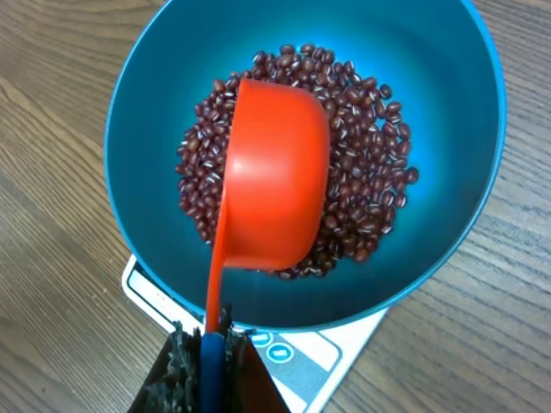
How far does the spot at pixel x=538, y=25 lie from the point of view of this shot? about 25.0 cm
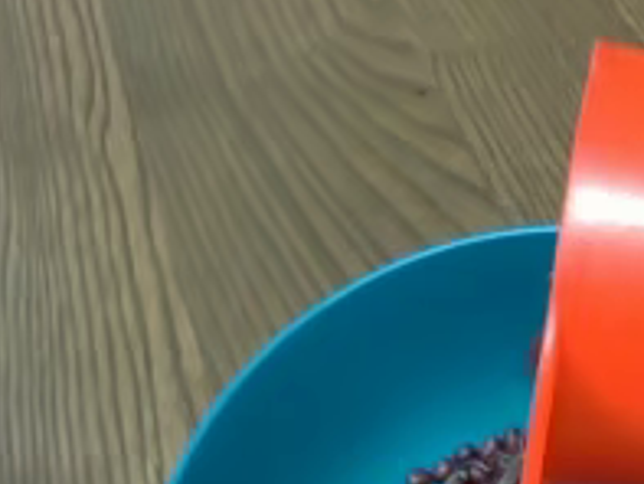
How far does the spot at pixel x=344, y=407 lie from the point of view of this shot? about 26.5 cm
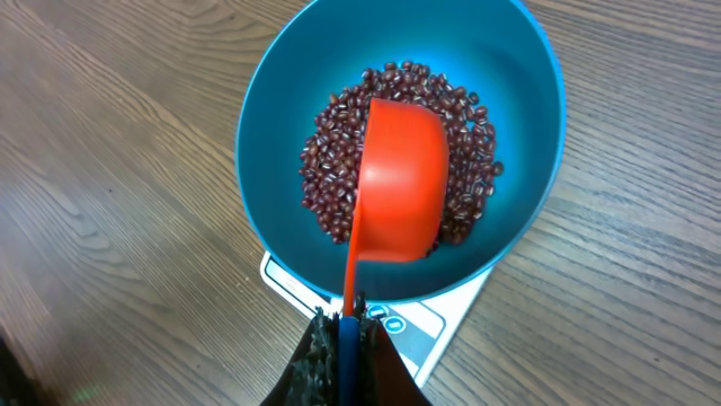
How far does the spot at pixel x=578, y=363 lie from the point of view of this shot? about 21.9 cm
